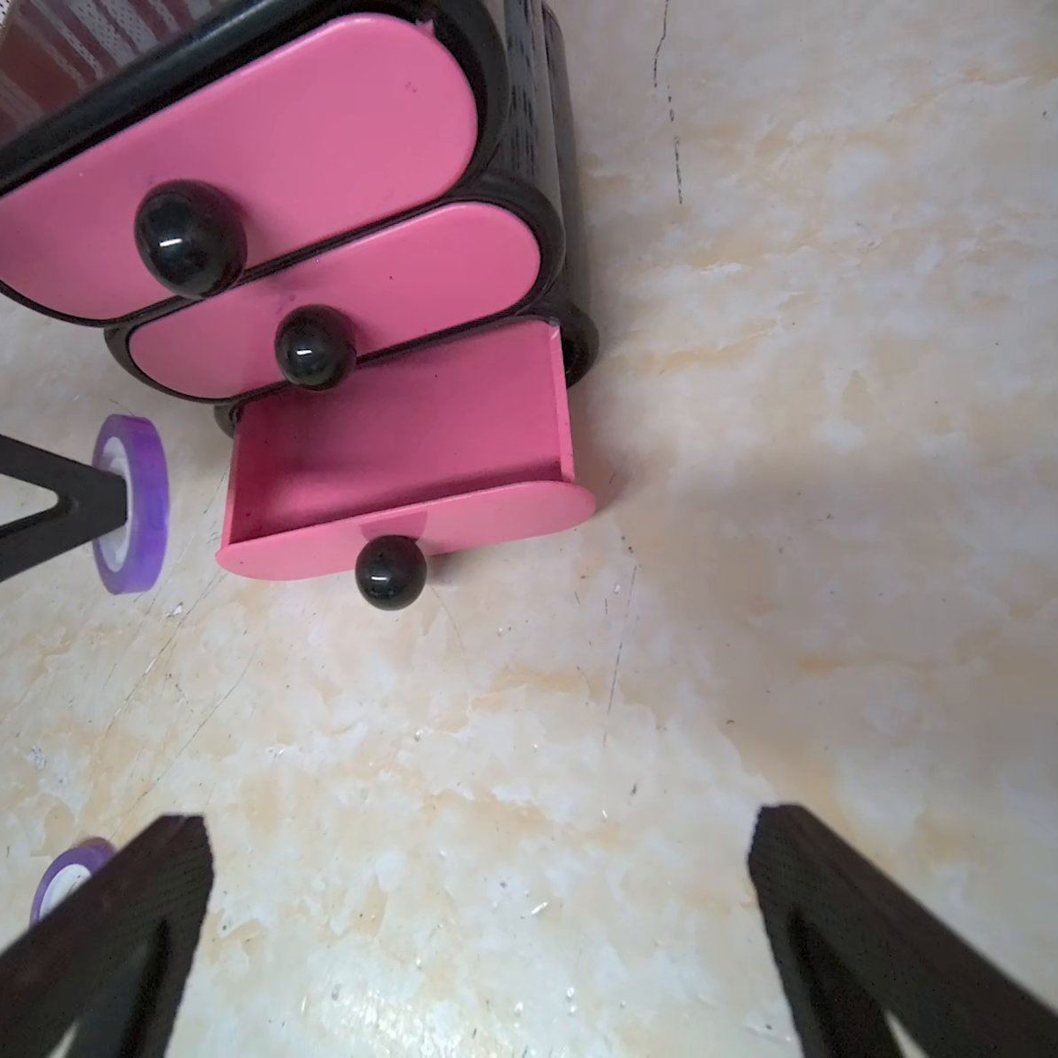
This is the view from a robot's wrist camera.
- Hit the purple tape roll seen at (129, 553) sideways toward the farthest side edge of the frame. Which way is that, right or left?
= right
- Swinging the camera to the right, is the glossy black knob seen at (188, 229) lost from view earlier or later than the middle of the current shot?
= earlier
- Were the photo printed and hung upside down on a wall, which of the glossy black knob or the purple tape roll would be seen nearer the ceiling?
= the purple tape roll
